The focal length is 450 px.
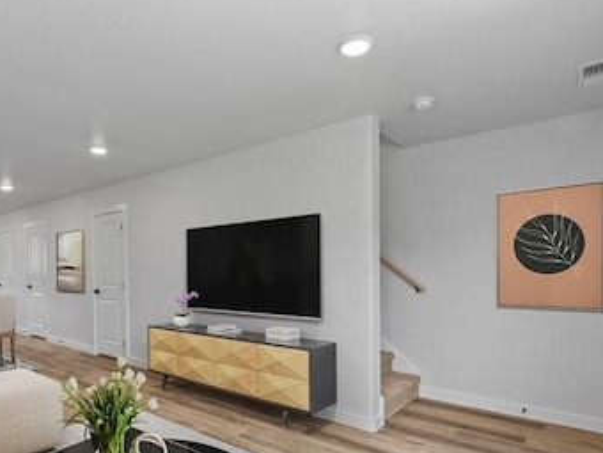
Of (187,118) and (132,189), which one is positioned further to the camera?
(132,189)

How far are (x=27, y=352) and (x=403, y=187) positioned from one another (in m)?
5.62

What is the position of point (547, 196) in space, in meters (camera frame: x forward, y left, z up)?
(3.94, -1.91, 0.21)

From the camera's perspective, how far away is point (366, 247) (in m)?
3.55

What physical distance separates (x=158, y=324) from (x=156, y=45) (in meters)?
3.47

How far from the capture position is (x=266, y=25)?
2.20 metres

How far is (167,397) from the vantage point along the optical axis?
158 inches

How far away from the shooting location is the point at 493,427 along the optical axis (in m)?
3.61

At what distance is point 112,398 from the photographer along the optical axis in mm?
1720

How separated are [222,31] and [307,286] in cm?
221

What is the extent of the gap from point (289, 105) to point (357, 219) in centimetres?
101

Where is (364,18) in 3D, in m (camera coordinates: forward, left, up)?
(2.22, -0.26, 0.94)

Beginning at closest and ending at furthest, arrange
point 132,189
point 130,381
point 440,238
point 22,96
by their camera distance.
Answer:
point 130,381 < point 22,96 < point 440,238 < point 132,189

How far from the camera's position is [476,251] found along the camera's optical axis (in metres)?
4.24

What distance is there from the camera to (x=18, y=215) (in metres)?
7.71

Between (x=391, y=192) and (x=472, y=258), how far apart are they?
1.00 meters

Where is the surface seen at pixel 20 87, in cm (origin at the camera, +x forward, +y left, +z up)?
(265, 177, 87)

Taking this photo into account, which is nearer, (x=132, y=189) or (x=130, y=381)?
(x=130, y=381)

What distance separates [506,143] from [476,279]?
3.88ft

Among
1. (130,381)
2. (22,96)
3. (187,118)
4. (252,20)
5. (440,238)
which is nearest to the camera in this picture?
(130,381)

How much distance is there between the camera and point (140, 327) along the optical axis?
206 inches

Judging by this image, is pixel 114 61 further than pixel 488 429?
No

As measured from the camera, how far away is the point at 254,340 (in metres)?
3.75
